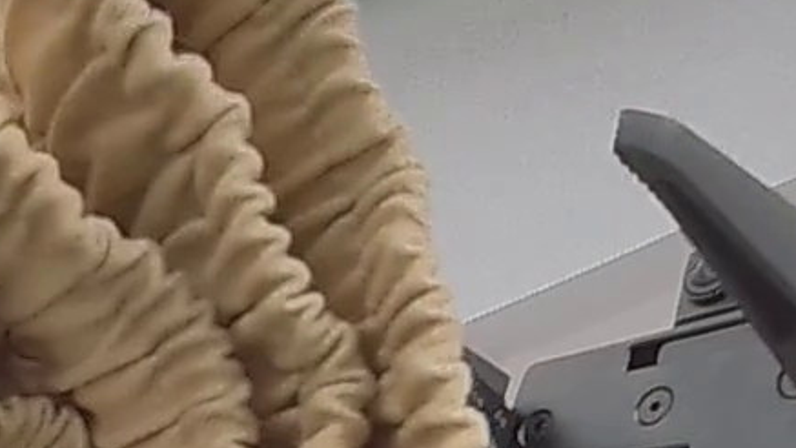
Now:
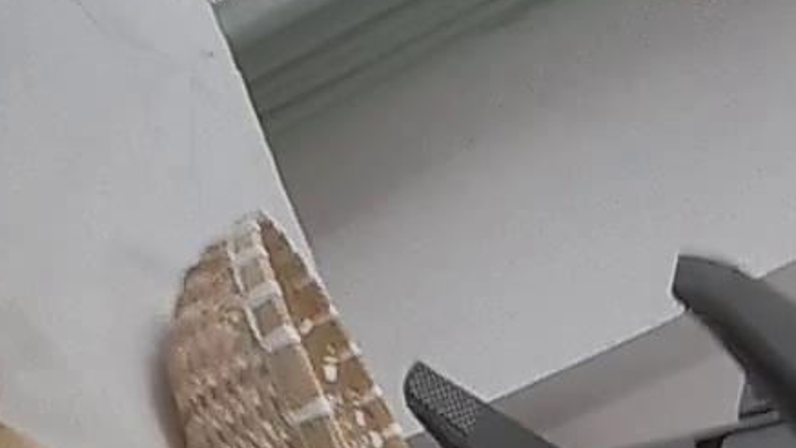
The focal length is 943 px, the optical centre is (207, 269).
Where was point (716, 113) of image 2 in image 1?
[638, 70]
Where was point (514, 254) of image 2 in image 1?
[432, 203]
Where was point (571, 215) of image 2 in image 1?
[489, 166]
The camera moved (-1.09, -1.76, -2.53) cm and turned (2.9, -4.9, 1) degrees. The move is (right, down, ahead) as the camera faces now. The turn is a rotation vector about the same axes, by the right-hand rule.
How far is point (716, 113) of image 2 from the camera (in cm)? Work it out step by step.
In image 1: (638, 70)
Lens distortion: too large to triangulate
Depth ≈ 183.0 cm
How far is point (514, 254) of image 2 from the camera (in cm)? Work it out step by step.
In image 1: (432, 203)
Lens distortion: too large to triangulate
Depth ≈ 191.9 cm
